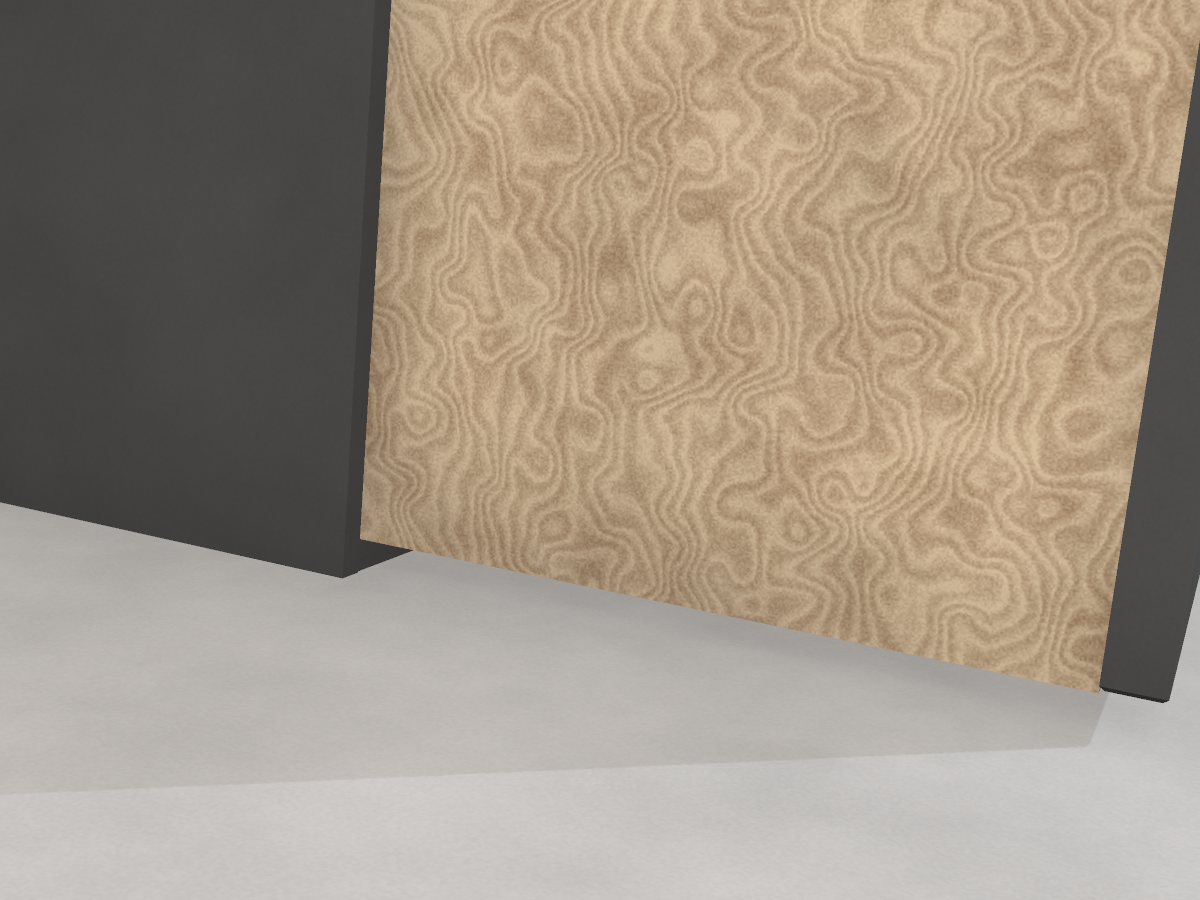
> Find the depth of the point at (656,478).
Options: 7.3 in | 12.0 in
12.0 in
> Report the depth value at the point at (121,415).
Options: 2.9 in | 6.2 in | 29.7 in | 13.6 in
13.6 in
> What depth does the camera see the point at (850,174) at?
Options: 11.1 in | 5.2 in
11.1 in
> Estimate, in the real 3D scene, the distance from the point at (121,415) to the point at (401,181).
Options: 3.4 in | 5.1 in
3.4 in
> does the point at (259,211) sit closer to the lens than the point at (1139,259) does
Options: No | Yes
No
